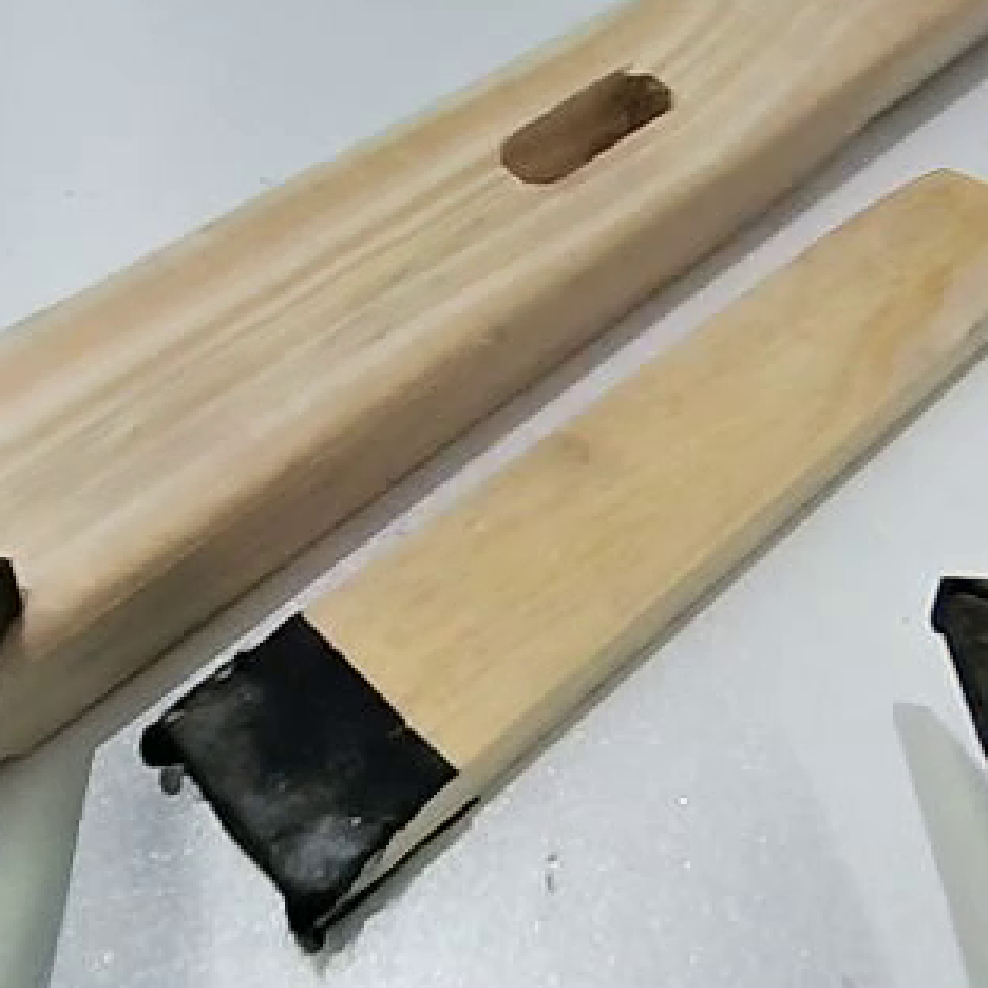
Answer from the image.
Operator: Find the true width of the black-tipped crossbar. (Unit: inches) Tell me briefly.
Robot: About 1.1 inches, judging by the image.
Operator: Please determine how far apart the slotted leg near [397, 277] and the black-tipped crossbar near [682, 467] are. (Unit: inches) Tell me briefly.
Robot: I'd say 1.8 inches.
